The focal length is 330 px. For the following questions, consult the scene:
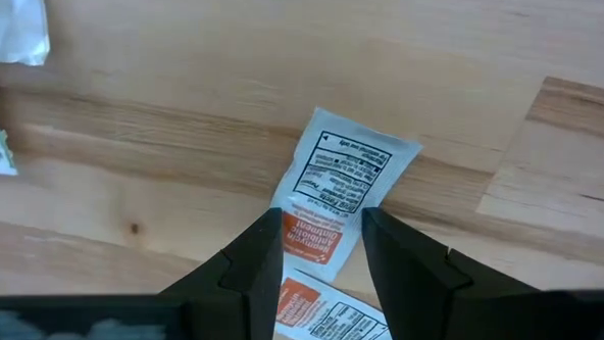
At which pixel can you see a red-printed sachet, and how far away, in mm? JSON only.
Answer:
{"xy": [335, 191], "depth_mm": 101}

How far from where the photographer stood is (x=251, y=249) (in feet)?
0.252

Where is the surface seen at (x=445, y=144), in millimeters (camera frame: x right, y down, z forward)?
(39, -7, 91)

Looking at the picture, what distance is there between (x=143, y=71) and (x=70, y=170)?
0.142 feet

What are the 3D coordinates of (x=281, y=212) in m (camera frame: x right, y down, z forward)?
(-0.007, 0.013, 0.104)

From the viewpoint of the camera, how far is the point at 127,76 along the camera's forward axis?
8.7 cm

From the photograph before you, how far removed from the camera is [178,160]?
99 millimetres

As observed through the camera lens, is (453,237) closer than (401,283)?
No

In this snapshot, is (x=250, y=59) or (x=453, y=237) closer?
(x=250, y=59)

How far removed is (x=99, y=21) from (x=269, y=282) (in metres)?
0.076

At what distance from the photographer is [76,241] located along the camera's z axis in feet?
0.387

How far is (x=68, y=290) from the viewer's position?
131mm

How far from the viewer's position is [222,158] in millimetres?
98

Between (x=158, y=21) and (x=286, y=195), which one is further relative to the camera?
(x=286, y=195)

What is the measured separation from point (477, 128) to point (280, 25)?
0.058m

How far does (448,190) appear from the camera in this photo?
0.098m

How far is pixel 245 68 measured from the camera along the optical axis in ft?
0.278

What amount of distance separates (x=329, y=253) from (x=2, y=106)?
107mm
